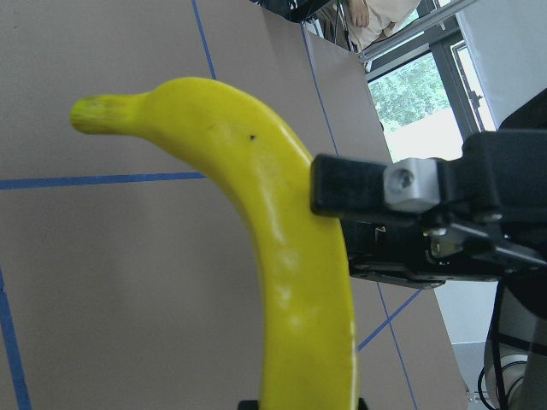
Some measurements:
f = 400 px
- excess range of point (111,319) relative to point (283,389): 12.2 inches
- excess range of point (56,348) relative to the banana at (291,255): 9.9 inches
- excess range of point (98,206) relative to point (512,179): 13.7 inches
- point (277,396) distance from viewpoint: 5.3 inches
